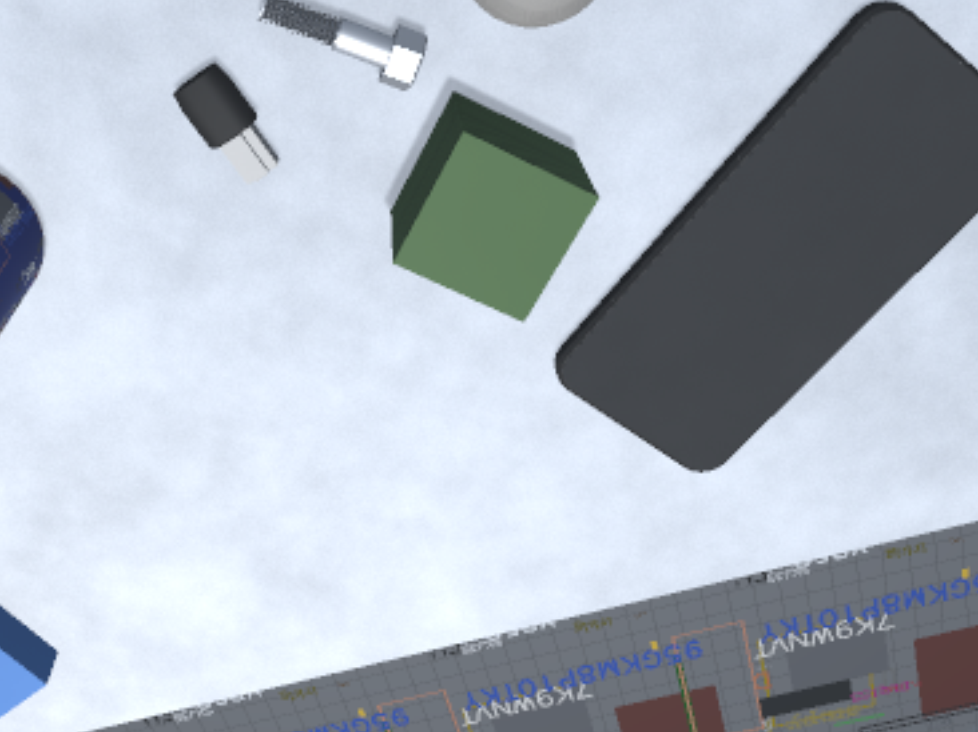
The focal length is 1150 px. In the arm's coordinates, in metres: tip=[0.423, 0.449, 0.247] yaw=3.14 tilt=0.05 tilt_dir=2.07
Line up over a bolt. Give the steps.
Bolt: pixel (354, 38)
Where the gripper would land: (359, 26)
Error right in the image ≈ -0.002 m
Error up in the image ≈ -0.003 m
Image right, in the arm's axes = (cos(yaw), sin(yaw)) = (cos(3.14), sin(3.14)) = (-1.000, 0.002)
Image up, in the arm's axes = (-sin(yaw), cos(yaw)) = (-0.002, -1.000)
Move = error right · image right + error up · image up = -0.002 · (-1.000, 0.002) + (-0.003) · (-0.002, -1.000) = (0.002, 0.003) m
Goal = tip + move = (0.423, 0.449) + (0.002, 0.003) = (0.425, 0.452) m
Length of the move = √(0.002² + 0.003²) = 0.004 m
Already lined up (within 0.02 m)? 0.004 < 0.02, so yes
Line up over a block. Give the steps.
Block: pixel (490, 207)
Where the gripper would land: (359, 26)
Error right in the image ≈ 0.036 m
Error up in the image ≈ -0.044 m
Image right, in the arm's axes = (cos(yaw), sin(yaw)) = (cos(3.14), sin(3.14)) = (-1.000, 0.002)
Image up, in the arm's axes = (-sin(yaw), cos(yaw)) = (-0.002, -1.000)
Move = error right · image right + error up · image up = 0.036 · (-1.000, 0.002) + (-0.044) · (-0.002, -1.000) = (-0.036, 0.044) m
Goal = tip + move = (0.423, 0.449) + (-0.036, 0.044) = (0.387, 0.493) m
Length of the move = √((-0.036)² + 0.044²) = 0.057 m
Already lined up (within 0.02 m)? 0.057 ≥ 0.02, so no
